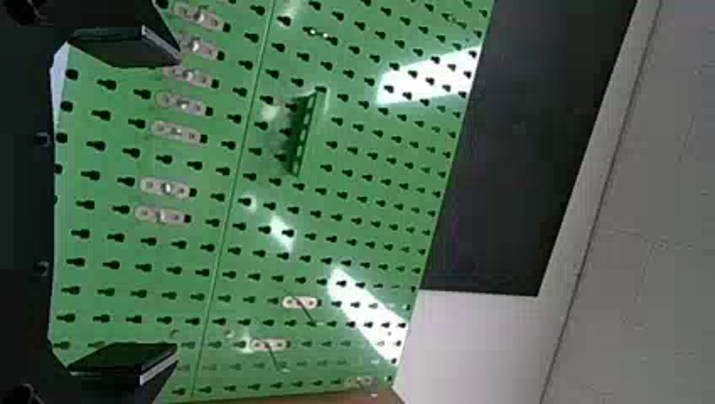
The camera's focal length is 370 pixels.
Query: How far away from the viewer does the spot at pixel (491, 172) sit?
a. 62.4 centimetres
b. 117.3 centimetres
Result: b. 117.3 centimetres
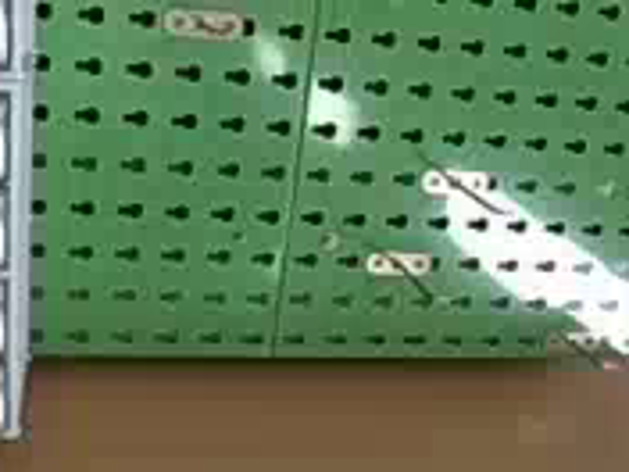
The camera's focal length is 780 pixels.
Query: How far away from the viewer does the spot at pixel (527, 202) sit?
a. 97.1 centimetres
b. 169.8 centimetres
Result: a. 97.1 centimetres
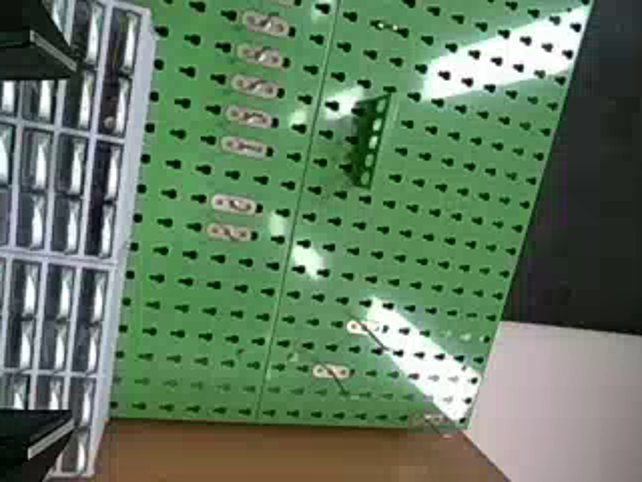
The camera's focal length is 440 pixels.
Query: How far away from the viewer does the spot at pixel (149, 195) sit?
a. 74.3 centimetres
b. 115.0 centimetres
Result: a. 74.3 centimetres
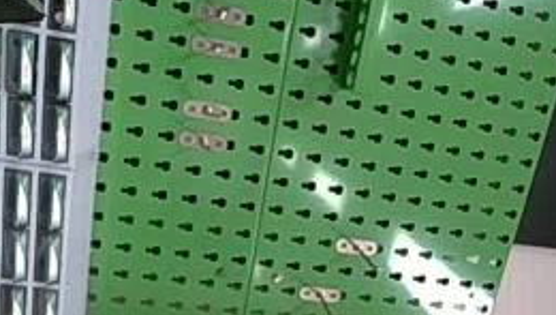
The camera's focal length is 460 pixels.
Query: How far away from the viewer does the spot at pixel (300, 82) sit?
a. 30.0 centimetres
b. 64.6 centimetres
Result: b. 64.6 centimetres
